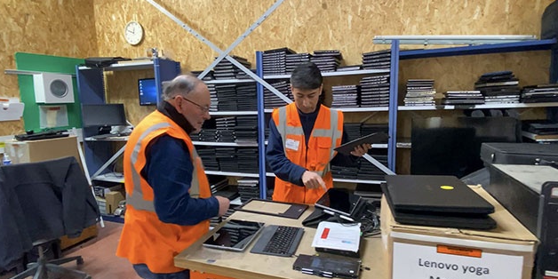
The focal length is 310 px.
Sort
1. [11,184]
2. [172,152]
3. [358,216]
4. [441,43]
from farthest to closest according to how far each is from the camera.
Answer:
1. [441,43]
2. [11,184]
3. [358,216]
4. [172,152]

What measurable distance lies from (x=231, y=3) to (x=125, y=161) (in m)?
2.85

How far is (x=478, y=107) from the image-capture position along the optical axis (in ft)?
8.26

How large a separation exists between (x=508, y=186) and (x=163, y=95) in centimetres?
139

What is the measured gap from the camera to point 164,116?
1.39 metres

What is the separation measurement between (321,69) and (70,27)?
3375 mm

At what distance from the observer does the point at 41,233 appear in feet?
8.20

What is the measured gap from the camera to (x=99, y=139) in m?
4.10

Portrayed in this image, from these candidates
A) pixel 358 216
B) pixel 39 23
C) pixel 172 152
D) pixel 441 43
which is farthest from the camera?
pixel 39 23

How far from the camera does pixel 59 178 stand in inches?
102

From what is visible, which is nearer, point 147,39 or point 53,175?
point 53,175

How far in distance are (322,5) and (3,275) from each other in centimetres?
396

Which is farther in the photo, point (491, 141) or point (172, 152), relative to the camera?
point (491, 141)

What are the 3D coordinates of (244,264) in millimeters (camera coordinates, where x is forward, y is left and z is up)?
(1168, 126, -464)

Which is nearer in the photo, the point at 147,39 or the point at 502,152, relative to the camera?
the point at 502,152

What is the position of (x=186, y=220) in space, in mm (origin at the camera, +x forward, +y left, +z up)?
(1255, 369, -323)

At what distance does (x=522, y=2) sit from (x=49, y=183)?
4.25m

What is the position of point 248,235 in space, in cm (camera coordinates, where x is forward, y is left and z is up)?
(141, 14, -43)

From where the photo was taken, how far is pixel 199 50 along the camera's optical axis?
387cm

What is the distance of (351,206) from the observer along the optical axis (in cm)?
164

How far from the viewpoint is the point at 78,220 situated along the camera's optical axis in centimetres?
266

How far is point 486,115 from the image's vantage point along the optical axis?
270 cm

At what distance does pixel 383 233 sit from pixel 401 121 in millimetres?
2261
